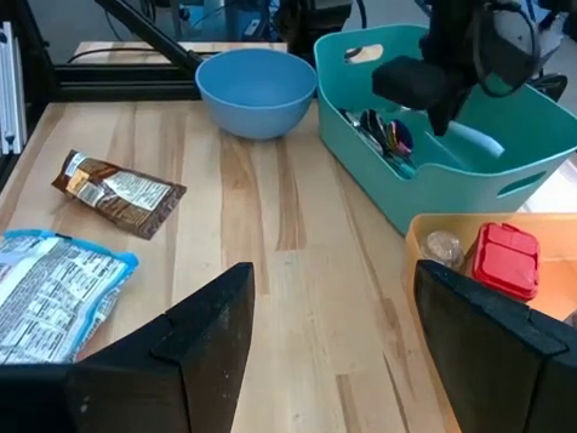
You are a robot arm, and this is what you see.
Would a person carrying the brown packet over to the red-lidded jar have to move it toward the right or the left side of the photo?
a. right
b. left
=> a.
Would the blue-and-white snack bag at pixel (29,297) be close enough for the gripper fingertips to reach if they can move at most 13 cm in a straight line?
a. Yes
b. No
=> b.
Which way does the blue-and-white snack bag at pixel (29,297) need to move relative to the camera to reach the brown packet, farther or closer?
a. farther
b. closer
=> a.
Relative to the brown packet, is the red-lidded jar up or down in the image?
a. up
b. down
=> b.
